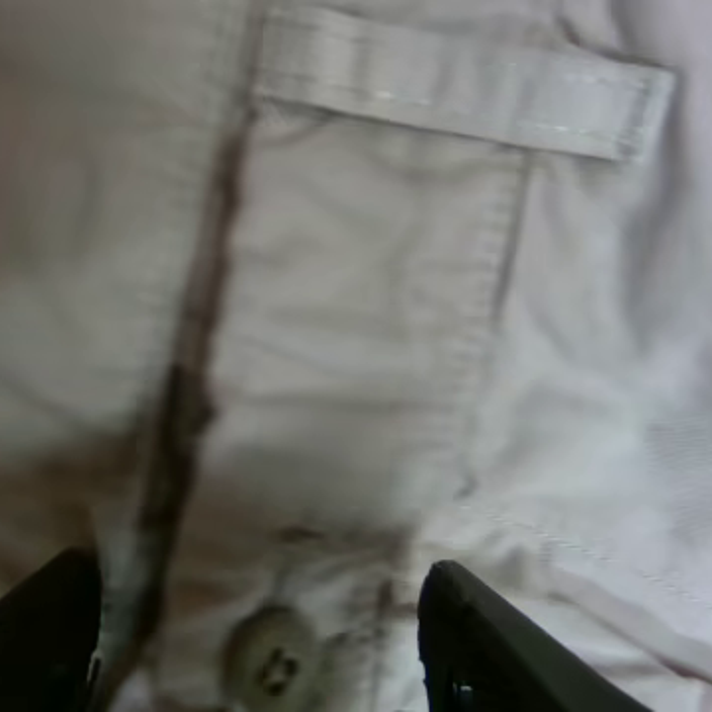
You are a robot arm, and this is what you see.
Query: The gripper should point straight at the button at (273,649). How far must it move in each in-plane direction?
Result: Right by 2mm, then down by 13mm
